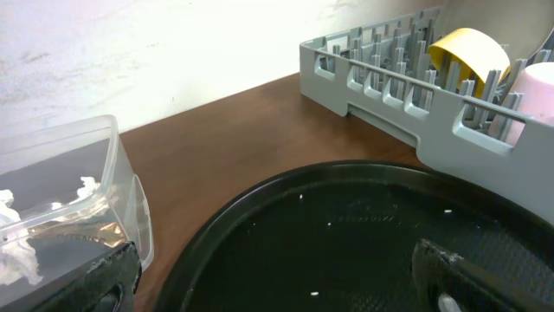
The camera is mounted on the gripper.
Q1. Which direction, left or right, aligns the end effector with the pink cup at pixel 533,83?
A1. Right, as far as I can tell.

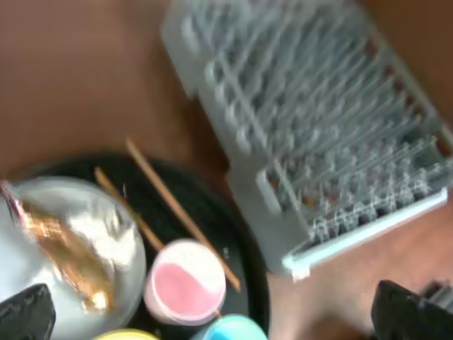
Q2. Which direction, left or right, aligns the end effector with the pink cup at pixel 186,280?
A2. Left, as far as I can tell.

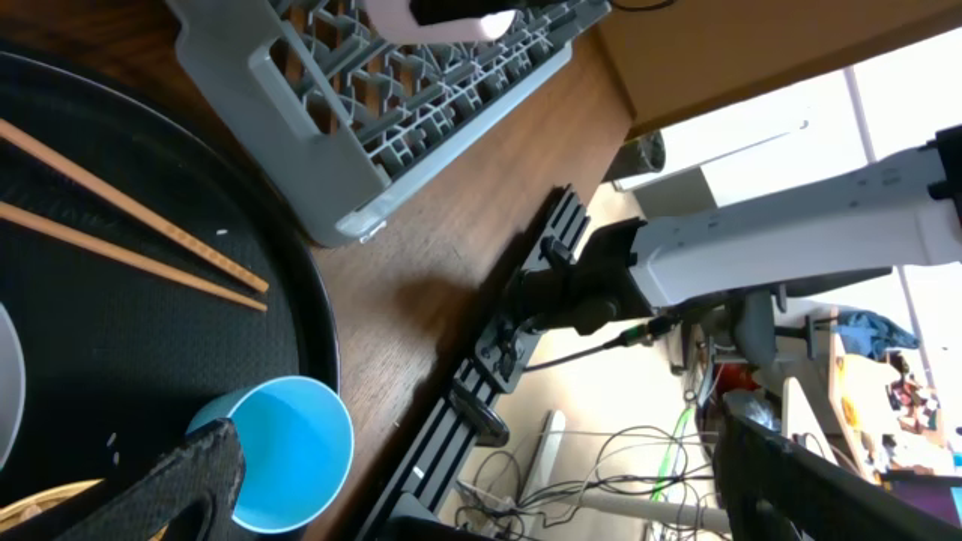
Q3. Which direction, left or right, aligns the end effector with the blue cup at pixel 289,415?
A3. Left, as far as I can tell.

